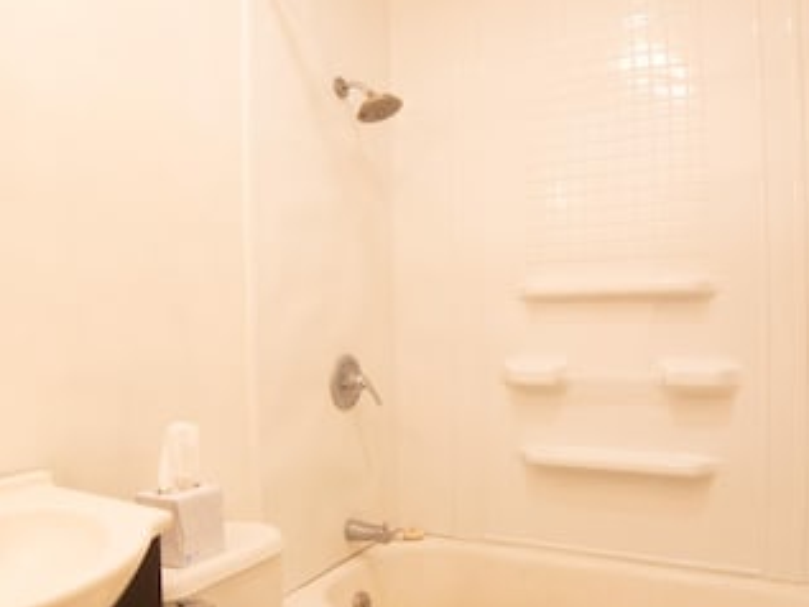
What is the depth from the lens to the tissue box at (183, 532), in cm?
111.6
